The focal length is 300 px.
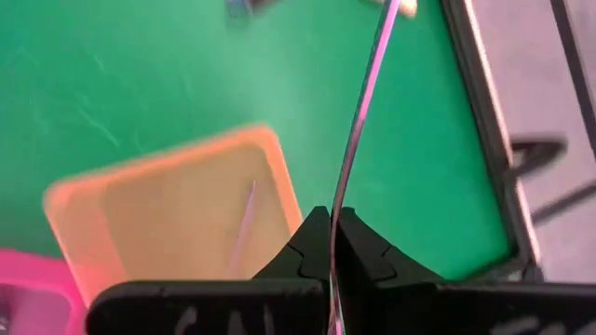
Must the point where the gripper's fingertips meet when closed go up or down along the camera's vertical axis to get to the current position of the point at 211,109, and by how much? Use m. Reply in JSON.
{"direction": "up", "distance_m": 0.084}

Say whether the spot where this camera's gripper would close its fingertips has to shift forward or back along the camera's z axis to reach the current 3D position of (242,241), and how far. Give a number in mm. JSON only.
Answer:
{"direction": "forward", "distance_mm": 226}

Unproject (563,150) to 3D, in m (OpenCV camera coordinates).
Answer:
(0.332, -0.024, 0.375)

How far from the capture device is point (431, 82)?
1.251ft

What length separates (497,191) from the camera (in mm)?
398

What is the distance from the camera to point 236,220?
33.3cm

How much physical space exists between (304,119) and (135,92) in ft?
0.582

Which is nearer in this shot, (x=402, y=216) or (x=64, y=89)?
(x=64, y=89)

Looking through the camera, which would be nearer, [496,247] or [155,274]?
[155,274]

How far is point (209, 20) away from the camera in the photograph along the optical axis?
31.2cm

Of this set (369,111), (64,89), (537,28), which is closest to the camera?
(64,89)

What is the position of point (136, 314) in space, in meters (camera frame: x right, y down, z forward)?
(-0.019, 0.017, 0.035)

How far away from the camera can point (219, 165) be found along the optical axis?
32.7 cm

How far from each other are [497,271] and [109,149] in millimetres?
487

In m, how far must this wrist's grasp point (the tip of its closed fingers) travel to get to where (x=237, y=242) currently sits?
0.247

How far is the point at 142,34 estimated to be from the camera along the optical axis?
299mm

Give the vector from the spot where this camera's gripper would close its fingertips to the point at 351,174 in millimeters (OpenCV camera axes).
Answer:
(52, -13, 254)

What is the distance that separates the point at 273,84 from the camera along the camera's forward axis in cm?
33.9

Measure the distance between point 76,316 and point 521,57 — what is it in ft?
5.658

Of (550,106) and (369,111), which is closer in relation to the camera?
(369,111)

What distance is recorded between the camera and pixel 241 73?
0.330 m

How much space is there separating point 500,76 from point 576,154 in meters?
0.537

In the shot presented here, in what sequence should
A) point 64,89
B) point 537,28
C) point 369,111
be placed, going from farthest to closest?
point 537,28
point 369,111
point 64,89

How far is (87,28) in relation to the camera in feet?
0.951

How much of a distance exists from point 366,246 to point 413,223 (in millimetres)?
335

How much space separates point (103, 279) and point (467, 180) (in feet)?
1.448

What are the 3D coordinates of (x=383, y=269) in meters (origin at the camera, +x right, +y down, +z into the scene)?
(0.017, 0.021, 0.063)
